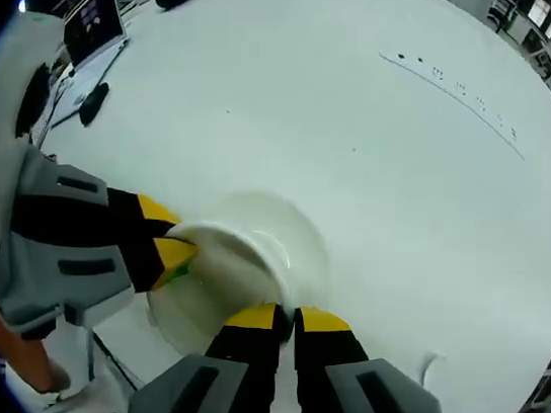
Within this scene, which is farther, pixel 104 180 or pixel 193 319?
pixel 104 180

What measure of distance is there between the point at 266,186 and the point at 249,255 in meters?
0.092

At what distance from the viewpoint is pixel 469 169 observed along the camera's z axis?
17.0cm

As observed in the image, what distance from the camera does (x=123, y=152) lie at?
248mm

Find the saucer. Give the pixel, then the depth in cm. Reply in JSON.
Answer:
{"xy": [251, 264], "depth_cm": 12.3}

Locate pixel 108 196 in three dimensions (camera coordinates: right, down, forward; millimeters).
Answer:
(-96, -5, 95)

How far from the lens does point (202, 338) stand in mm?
119

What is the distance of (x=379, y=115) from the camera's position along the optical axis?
20.0cm

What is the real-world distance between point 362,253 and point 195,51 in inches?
15.09

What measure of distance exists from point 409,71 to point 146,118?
0.380 meters

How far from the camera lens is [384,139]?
19.4 cm

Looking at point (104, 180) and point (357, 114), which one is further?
point (104, 180)

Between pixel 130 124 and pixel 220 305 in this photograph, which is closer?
pixel 220 305

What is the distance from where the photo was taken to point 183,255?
112 millimetres

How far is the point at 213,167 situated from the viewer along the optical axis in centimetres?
21.5

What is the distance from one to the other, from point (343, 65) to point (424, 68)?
0.132 metres

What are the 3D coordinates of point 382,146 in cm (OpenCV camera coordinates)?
(10.8, -6.2, 19.2)

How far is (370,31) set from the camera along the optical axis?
0.760 feet
